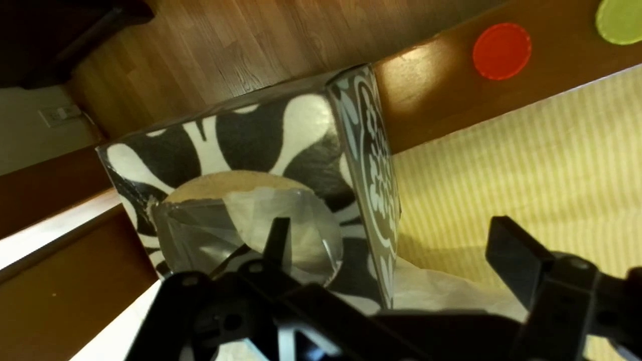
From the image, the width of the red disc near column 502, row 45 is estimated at 0.033 m.
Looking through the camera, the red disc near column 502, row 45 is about 0.218 m away.
